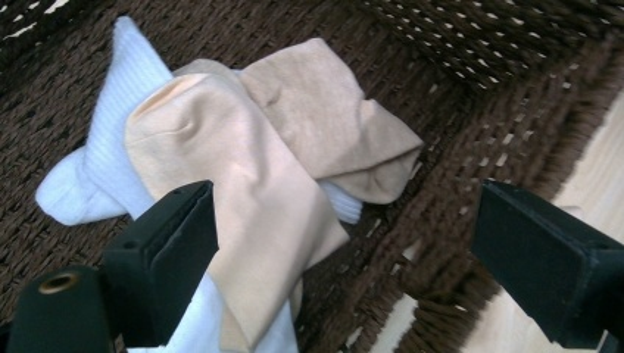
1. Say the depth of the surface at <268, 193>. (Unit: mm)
175 mm
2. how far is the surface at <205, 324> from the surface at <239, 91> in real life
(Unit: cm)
12.6 cm
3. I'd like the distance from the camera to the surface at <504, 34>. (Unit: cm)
17.5 cm
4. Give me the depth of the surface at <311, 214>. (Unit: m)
0.179 m
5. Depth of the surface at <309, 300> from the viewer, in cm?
19.9 cm
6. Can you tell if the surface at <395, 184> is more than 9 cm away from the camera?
yes
